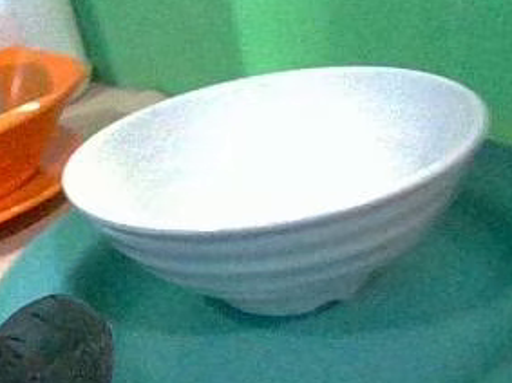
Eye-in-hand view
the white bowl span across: 11.9 centimeters
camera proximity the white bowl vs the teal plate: the teal plate
